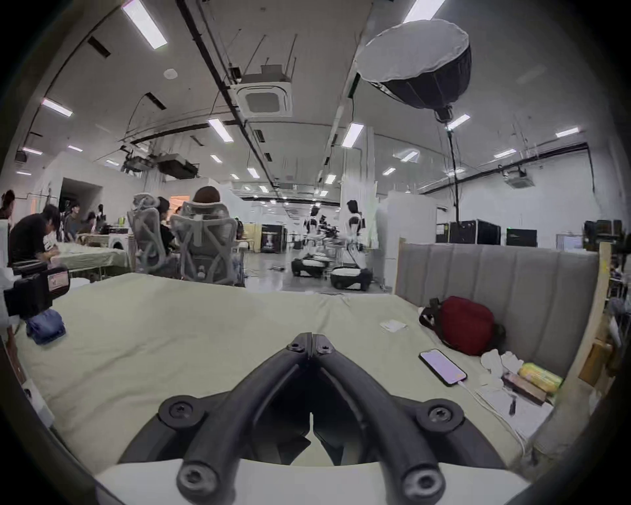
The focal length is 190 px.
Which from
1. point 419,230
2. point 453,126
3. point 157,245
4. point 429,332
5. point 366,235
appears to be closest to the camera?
point 429,332

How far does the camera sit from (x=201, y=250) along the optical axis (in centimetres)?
119.1

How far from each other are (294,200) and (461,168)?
717.6cm

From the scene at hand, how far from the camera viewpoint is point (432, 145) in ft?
18.24

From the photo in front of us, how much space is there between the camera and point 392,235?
305.1 centimetres

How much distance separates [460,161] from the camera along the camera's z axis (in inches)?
211.75

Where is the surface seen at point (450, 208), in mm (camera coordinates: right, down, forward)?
(5377, -1753, 6114)

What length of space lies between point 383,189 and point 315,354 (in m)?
7.41

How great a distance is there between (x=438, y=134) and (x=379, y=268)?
18.260 feet

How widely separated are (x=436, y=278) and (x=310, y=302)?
0.63m

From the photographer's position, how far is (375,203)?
3.85 metres

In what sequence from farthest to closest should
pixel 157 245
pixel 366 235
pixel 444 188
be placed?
1. pixel 444 188
2. pixel 366 235
3. pixel 157 245

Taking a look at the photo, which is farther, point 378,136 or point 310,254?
point 378,136

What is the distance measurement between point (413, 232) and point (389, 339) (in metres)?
2.91

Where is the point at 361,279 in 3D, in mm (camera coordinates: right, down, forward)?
(748, 436, 2961)

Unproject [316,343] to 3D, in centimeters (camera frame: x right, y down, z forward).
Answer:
(0.1, 4.8, 9.2)

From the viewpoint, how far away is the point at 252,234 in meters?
7.24

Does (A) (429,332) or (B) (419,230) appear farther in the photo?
(B) (419,230)

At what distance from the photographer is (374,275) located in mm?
3566

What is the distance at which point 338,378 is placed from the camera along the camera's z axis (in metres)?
0.07

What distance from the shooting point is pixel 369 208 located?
12.966 feet

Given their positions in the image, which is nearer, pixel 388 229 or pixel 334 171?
pixel 388 229

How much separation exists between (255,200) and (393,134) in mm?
6122
